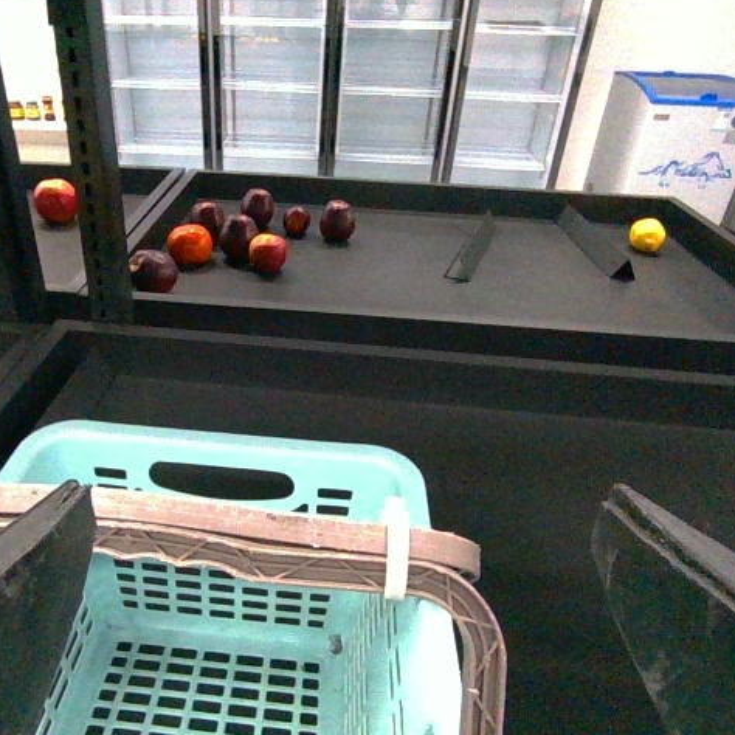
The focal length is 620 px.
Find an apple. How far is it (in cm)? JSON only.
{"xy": [270, 250], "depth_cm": 117.7}
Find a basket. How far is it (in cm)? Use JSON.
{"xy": [177, 648], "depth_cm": 51.8}
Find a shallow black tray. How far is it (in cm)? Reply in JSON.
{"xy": [452, 402], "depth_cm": 82.4}
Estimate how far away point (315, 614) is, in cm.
51.3
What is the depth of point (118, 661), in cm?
51.0
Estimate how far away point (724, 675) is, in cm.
7.4
